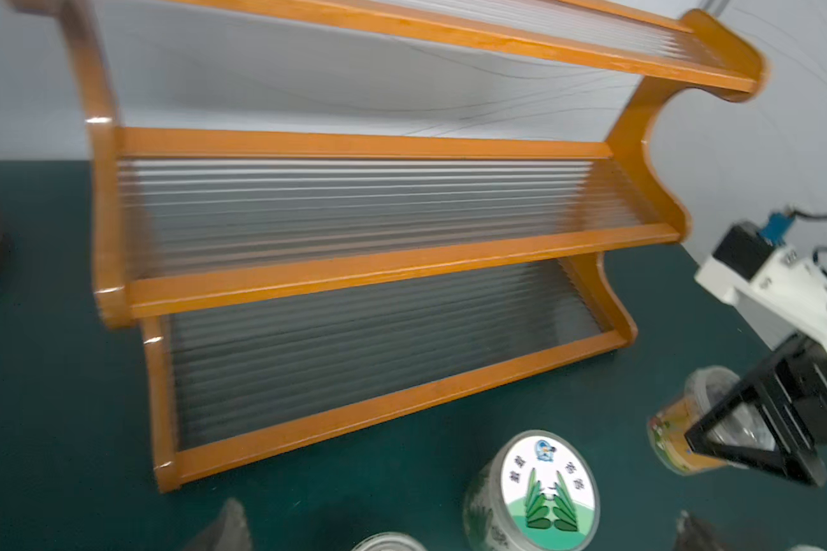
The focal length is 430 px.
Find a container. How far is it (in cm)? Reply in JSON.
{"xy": [532, 495], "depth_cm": 30.8}
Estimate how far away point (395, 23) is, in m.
0.206
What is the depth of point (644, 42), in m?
0.334
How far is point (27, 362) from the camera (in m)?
0.329
